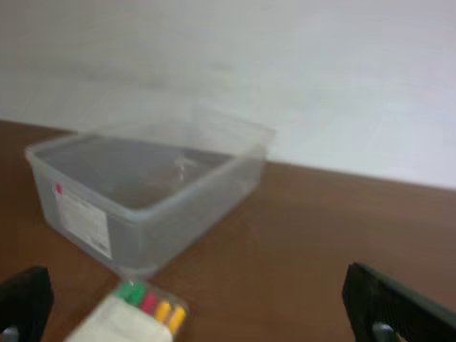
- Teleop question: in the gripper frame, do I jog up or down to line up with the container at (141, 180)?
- Down
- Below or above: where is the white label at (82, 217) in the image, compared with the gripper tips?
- Above
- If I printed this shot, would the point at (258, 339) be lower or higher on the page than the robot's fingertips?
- Lower
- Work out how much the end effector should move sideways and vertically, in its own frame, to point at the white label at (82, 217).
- Left: 0.117m; down: 0.102m
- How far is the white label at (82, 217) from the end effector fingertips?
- 0.240m
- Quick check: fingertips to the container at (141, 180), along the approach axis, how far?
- 0.371m
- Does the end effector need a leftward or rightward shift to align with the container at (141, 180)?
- Left
